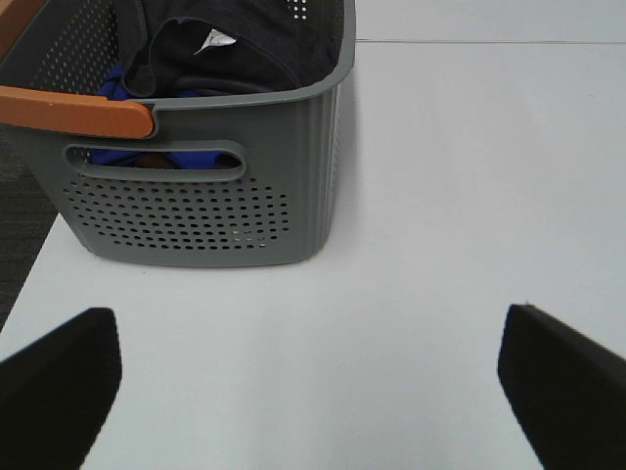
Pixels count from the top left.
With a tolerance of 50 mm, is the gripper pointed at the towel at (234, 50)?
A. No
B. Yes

A

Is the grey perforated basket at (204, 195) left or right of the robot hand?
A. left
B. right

A

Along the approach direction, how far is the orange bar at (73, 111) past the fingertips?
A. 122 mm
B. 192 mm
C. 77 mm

B

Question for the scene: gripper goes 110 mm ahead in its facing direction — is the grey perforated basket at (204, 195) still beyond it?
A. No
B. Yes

B

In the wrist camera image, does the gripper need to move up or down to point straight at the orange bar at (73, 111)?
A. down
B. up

B

